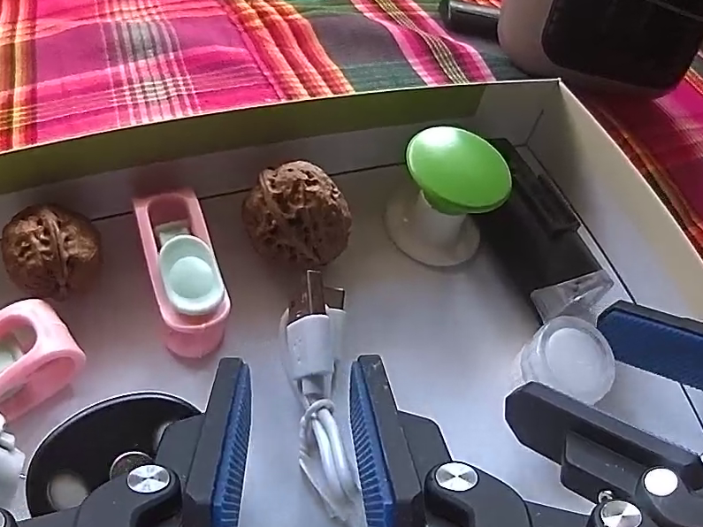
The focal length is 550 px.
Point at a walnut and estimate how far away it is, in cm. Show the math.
Location: (294, 210)
Edges: (271, 168), (322, 265)
Size in pixels = √((322 − 271)² + (265 − 168)²) = 110 px
True size ≈ 3.0 cm
Depth = focal length × true size / size in pixels = 550 × 3.0 / 110 = 15.0 cm
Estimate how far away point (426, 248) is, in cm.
16.9
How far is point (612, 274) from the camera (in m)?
0.17
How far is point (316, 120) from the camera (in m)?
0.16
